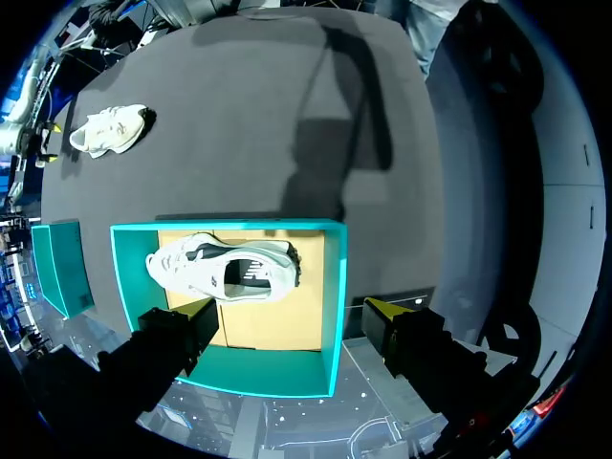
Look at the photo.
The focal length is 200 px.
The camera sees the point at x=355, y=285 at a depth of 385 millimetres.
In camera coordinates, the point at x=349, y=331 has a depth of 396 millimetres.
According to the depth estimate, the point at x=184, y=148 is 352 millimetres from the camera.
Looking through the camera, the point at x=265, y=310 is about 381 millimetres away.
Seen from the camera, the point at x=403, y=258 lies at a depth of 382 millimetres.
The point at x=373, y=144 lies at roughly 359 millimetres from the camera.
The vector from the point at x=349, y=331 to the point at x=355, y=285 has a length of 112 millimetres.
